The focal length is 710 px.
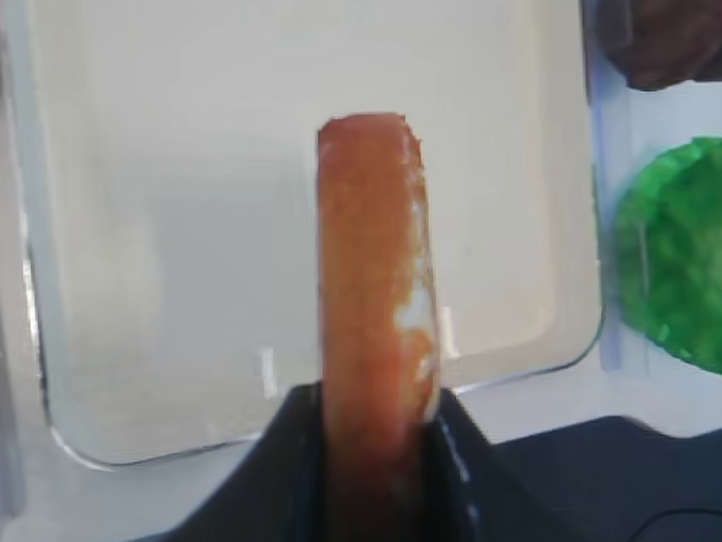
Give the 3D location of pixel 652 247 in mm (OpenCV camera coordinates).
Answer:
(150, -12, 365)

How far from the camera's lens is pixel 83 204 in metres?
0.280

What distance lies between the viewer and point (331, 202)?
101 millimetres

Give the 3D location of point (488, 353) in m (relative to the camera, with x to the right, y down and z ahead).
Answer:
(0.063, 0.041, 0.351)

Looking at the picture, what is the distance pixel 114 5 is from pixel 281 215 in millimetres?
106

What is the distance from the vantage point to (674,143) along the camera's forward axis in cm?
39.5

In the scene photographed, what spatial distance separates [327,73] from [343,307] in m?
0.239

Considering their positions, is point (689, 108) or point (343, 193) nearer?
point (343, 193)

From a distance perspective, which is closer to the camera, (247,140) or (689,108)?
(247,140)

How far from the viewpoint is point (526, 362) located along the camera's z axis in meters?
0.349

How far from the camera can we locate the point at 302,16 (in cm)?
30.9

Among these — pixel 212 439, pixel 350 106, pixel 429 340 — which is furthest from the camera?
pixel 350 106

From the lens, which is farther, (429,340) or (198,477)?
(198,477)

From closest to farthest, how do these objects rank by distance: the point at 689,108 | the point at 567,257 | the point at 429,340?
the point at 429,340 → the point at 567,257 → the point at 689,108

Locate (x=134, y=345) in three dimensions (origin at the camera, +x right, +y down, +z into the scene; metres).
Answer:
(-0.091, 0.030, 0.290)

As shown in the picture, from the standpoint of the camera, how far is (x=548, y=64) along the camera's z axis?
35.0cm

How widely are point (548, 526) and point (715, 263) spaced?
30.4cm

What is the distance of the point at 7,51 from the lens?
0.879ft

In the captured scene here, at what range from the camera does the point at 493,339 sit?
0.353 metres

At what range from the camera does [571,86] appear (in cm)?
34.2

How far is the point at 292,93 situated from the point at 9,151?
0.114 m

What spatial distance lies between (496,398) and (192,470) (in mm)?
148

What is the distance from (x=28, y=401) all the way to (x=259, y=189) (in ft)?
0.401
